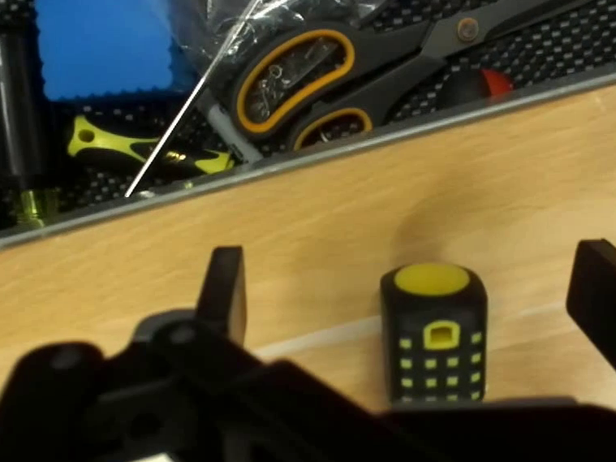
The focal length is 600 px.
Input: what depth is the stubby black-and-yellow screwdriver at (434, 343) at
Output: 16.2 centimetres
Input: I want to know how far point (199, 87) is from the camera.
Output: 28.9 centimetres
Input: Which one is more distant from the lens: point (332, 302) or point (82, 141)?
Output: Point (82, 141)
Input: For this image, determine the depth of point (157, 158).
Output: 30.2 centimetres
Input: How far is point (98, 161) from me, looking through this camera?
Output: 30.2 centimetres
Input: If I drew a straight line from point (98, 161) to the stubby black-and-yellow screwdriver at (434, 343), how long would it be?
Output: 20.8 centimetres
